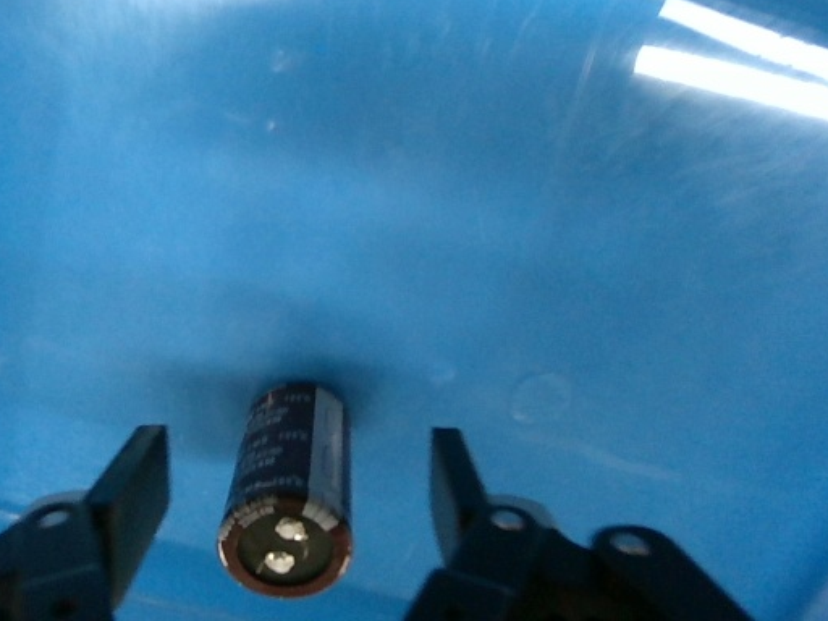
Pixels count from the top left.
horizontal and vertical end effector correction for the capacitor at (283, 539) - 0.1 centimetres to the left, 0.0 centimetres down
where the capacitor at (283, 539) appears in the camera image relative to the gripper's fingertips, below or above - below
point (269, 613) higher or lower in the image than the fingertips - lower
